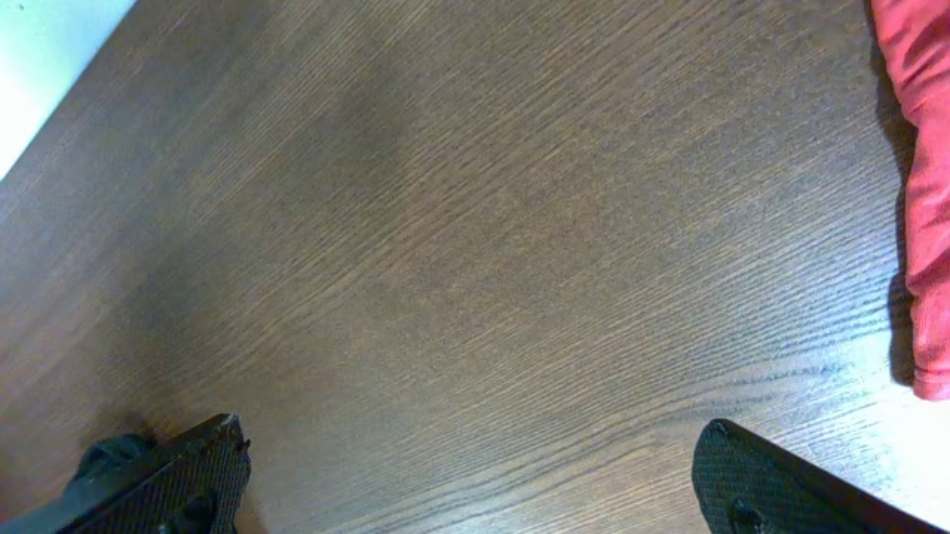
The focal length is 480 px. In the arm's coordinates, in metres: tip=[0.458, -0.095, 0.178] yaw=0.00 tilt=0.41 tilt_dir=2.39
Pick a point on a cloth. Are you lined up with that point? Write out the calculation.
Cloth: at (922, 60)
Spot straight below the gripper: (573, 280)
Gap right in the image ≈ 0.139 m
Gap up in the image ≈ 0.103 m
Image right, in the arm's axes = (cos(yaw), sin(yaw)) = (cos(0.00), sin(0.00)) = (1.000, 0.000)
Image up, in the arm's axes = (-sin(yaw), cos(yaw)) = (0.000, 1.000)
Move = gap right × image right + gap up × image up = 0.139 × (1.000, 0.000) + 0.103 × (0.000, 1.000) = (0.139, 0.103) m
Goal = tip + move = (0.458, -0.095) + (0.139, 0.103) = (0.597, 0.008) m
Distance to move = √(0.139² + 0.103²) = 0.173 m
Lined up (within 0.02 m)? 0.173 ≥ 0.02, so no
